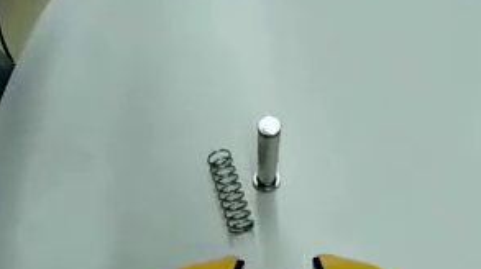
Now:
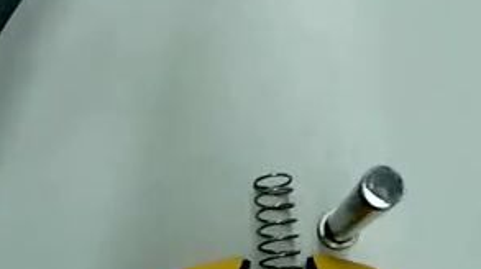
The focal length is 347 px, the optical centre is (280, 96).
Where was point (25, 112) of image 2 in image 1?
[38, 148]
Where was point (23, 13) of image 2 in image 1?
[16, 82]
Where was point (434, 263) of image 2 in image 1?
[337, 186]
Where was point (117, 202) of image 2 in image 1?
[121, 188]
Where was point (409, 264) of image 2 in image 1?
[319, 189]
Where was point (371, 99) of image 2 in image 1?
[275, 96]
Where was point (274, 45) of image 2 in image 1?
[206, 75]
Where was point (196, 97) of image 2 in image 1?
[160, 116]
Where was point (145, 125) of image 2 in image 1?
[130, 138]
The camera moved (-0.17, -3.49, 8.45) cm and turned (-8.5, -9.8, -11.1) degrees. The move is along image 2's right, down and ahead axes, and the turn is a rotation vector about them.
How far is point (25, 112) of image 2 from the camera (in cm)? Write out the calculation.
Same point in image 1: (38, 148)
Lens distortion: too large to triangulate
Depth ≈ 15.2 cm
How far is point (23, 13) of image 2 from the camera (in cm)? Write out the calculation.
Same point in image 1: (16, 82)
Lens distortion: too large to triangulate
Depth ≈ 19.4 cm
